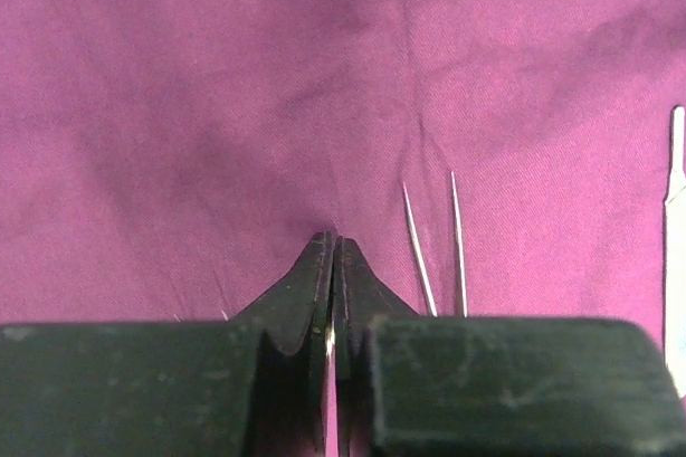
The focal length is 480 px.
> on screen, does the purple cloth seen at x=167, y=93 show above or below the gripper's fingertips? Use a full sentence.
In the photo, the purple cloth seen at x=167, y=93 is above the gripper's fingertips.
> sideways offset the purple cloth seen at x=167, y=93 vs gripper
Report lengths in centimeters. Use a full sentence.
Relative to the jaws, the side-to-side position of the purple cloth seen at x=167, y=93 is 4.6 cm to the left.
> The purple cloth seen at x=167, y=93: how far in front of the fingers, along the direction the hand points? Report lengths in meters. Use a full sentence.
Only counting the approach direction, the purple cloth seen at x=167, y=93 is forward of the fingertip plane by 0.026 m.
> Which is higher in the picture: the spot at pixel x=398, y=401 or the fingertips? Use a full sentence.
In the picture, the fingertips appear higher than the spot at pixel x=398, y=401.
